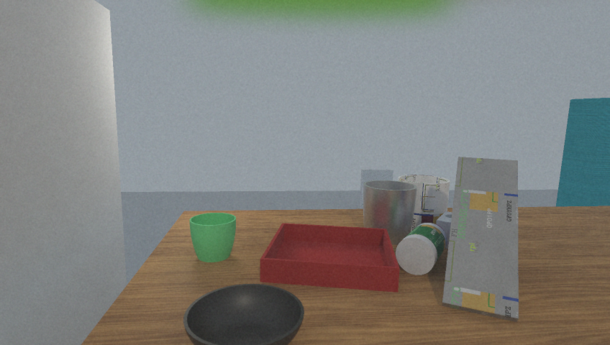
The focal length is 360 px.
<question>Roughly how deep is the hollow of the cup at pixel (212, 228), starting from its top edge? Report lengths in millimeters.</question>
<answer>~53 millimeters</answer>
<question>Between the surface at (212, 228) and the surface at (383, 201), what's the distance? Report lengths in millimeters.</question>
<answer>~270 millimeters</answer>
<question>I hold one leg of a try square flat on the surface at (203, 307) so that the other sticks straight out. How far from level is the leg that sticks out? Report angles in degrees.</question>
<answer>~25 degrees</answer>
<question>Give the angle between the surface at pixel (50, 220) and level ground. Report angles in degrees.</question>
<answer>~90 degrees</answer>
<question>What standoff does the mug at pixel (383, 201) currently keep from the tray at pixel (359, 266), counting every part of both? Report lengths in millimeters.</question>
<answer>~9 millimeters</answer>
